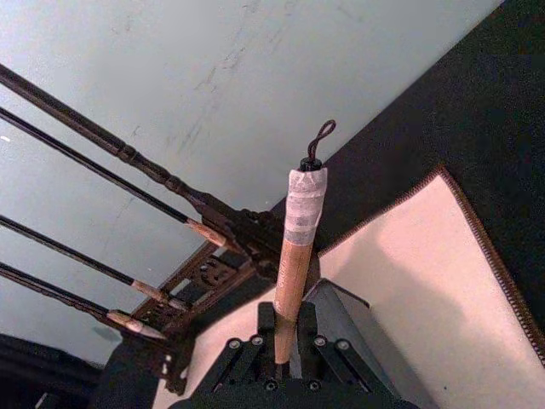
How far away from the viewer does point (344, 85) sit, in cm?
38.0 cm.
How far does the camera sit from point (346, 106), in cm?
Roughly 39.6 cm from the viewpoint.
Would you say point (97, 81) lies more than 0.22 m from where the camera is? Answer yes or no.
Yes
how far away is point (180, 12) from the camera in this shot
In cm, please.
About 34.2 cm from the camera.
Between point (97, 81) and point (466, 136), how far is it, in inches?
Estimated: 15.7 in.
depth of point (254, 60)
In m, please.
Maybe 0.369 m.
